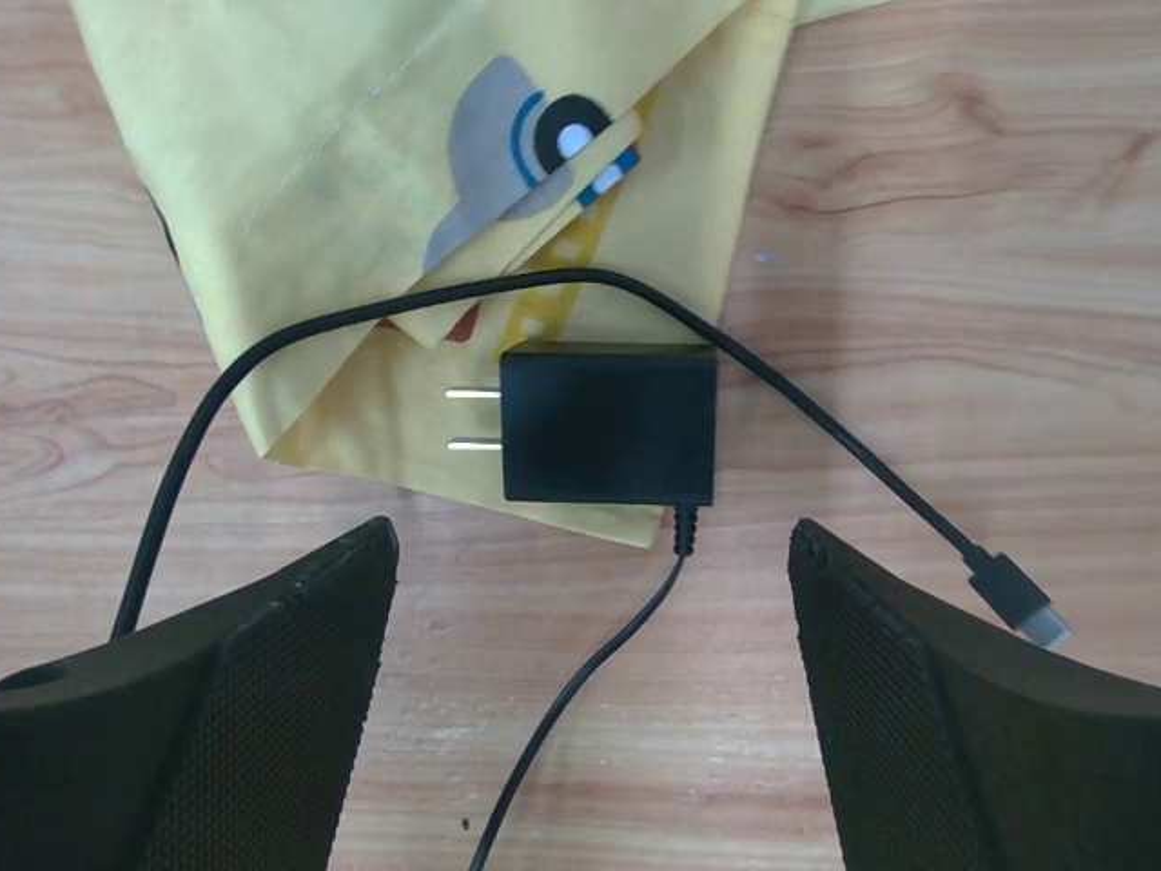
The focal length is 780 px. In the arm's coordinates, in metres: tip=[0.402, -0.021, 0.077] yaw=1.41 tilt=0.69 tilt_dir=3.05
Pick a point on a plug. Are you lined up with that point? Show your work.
Plug: at (604, 443)
Going straight down, the gripper lands at: (606, 486)
Gap right in the image ≈ -0.001 m
Gap up in the image ≈ 0.011 m
Image right, in the arm's axes = (cos(yaw), sin(yaw)) = (cos(1.41), sin(1.41)) = (0.160, 0.987)
Image up, in the arm's axes = (-sin(yaw), cos(yaw)) = (-0.987, 0.160)
Move = gap right × image right + gap up × image up = -0.001 × (0.160, 0.987) + 0.011 × (-0.987, 0.160) = (-0.011, 0.001) m
Target = tip + move = (0.402, -0.021) + (-0.011, 0.001) = (0.391, -0.020) m
Length of the move = √((-0.011)² + 0.001²) = 0.011 m
Lined up (within 0.02 m)? 0.011 < 0.02, so yes
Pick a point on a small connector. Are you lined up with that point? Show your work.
Small connector: at (1005, 588)
Going straight down, the gripper lands at: (606, 486)
Gap right in the image ≈ 0.090 m
Gap up in the image ≈ -0.020 m
Image right, in the arm's axes = (cos(yaw), sin(yaw)) = (cos(1.41), sin(1.41)) = (0.160, 0.987)
Image up, in the arm's axes = (-sin(yaw), cos(yaw)) = (-0.987, 0.160)
Move = gap right × image right + gap up × image up = 0.090 × (0.160, 0.987) + (-0.020) × (-0.987, 0.160) = (0.034, 0.086) m
Target = tip + move = (0.402, -0.021) + (0.034, 0.086) = (0.436, 0.065) m
Length of the move = √(0.034² + 0.086²) = 0.092 m
Lined up (within 0.02 m)? 0.092 ≥ 0.02, so no
